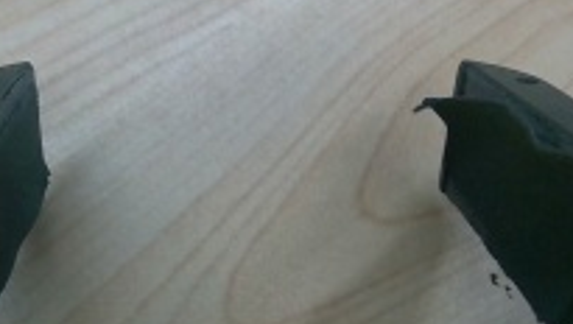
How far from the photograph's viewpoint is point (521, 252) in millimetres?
86

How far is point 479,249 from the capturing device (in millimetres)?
112

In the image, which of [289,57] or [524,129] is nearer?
[524,129]

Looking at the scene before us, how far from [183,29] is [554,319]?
0.262ft

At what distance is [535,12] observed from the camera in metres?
0.131

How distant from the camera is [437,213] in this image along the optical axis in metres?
0.113

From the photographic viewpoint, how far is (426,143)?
117 millimetres

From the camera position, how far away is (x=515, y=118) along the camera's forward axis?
8.4cm

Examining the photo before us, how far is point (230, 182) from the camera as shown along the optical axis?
0.109m

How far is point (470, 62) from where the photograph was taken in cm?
9.6

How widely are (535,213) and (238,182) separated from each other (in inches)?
1.91

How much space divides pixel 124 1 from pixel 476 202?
0.076m

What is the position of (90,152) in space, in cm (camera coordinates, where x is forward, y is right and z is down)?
(10.8, -3.6, -0.2)

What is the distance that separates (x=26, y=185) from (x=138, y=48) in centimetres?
4.2

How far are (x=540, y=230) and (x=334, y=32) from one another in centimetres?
5.8

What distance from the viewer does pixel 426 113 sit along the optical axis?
0.392 ft

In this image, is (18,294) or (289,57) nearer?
(18,294)

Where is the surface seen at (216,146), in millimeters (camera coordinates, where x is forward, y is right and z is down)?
(111, -13, -3)

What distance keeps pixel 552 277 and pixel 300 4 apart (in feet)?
0.231

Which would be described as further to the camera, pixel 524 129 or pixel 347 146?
pixel 347 146

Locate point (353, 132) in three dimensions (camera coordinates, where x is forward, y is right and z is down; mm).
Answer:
(116, 12, -6)
